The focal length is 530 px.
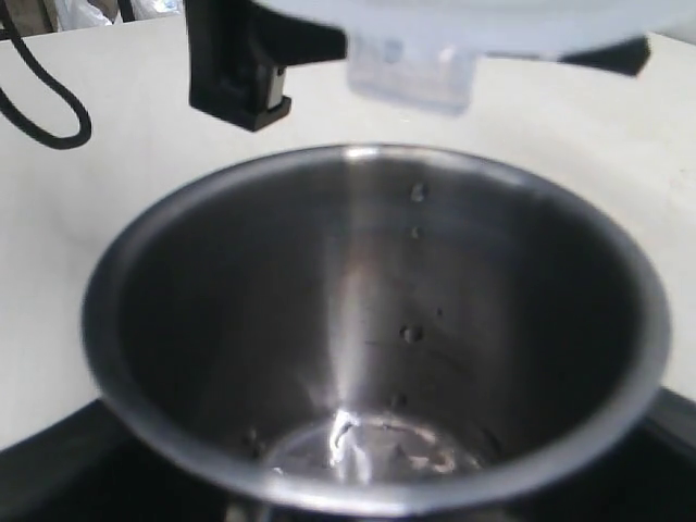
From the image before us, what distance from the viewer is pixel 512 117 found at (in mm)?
297

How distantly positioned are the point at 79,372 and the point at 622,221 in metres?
0.204

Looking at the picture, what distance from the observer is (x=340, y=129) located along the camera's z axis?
0.294m

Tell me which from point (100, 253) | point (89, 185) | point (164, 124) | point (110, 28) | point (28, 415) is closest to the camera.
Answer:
point (28, 415)

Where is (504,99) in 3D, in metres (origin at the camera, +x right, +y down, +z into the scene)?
(0.093, -0.083, 0.318)

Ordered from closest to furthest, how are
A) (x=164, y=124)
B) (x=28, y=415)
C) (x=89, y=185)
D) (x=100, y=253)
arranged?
(x=28, y=415)
(x=100, y=253)
(x=89, y=185)
(x=164, y=124)

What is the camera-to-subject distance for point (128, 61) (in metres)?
0.398

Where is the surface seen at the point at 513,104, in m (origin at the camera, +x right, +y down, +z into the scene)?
(0.097, -0.078, 0.312)

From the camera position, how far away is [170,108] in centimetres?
32.7

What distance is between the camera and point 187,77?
368 millimetres

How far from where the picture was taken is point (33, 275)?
0.203m

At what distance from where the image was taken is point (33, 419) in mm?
152

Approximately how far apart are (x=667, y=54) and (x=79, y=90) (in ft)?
1.296

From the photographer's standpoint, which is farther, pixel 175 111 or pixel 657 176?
pixel 175 111

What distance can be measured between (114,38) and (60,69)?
73mm

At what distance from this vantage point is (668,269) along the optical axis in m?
0.193

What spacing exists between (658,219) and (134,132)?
263 millimetres

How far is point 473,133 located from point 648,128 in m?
0.089

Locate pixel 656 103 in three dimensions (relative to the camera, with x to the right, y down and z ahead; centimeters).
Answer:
(17.4, -7.6, 30.5)

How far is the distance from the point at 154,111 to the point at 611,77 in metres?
0.282

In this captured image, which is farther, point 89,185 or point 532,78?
point 532,78

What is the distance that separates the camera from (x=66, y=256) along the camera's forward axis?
0.697 ft

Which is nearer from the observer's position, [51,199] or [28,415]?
[28,415]
